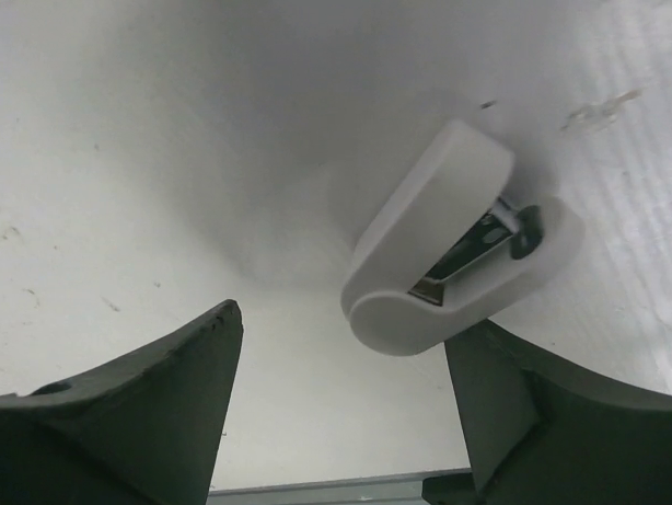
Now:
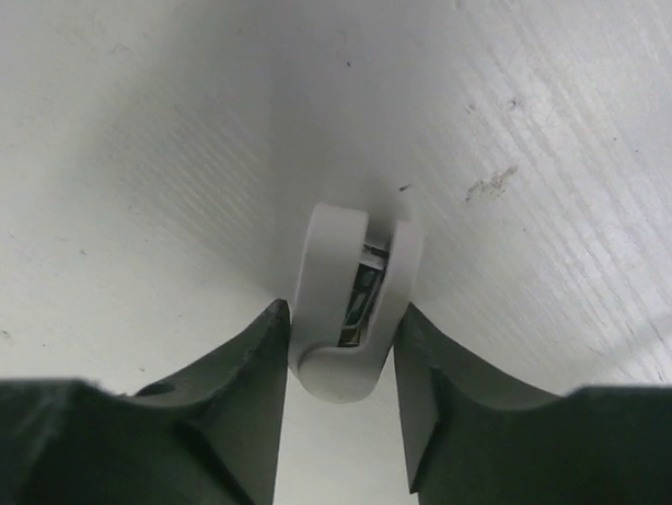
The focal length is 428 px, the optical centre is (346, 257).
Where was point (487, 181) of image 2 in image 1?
[597, 105]
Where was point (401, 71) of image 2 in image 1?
out of view
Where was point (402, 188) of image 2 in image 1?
[484, 106]
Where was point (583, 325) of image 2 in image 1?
[660, 294]
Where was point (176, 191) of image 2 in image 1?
[209, 81]
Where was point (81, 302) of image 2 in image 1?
[95, 205]
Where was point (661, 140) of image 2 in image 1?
out of view
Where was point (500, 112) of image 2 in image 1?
[643, 10]
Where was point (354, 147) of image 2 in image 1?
[436, 43]
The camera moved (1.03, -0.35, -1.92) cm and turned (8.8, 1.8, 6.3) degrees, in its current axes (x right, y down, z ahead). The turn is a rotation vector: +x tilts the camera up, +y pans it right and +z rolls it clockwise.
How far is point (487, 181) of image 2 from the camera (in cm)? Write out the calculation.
Same point in image 1: (597, 105)
Lens distortion: small
Corrected for the turn = (597, 105) rotated by (-8.8, -1.8, -6.3) degrees = (555, 154)
Shift in x = 555 − 487 = 68 px
Pixels from centre = 555 − 346 = 209 px
Depth = (focal length × move right − pixels from centre × move ahead) / shift = (428 × 1.03 − 209 × (-1.92)) / 68 = (440.84 − (-401.28)) / 68 = 842.12 / 68 = 12.4 cm
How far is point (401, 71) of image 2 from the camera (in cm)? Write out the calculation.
Same point in image 1: out of view, so can't triangulate
Estimated depth ≈ 10.9 cm
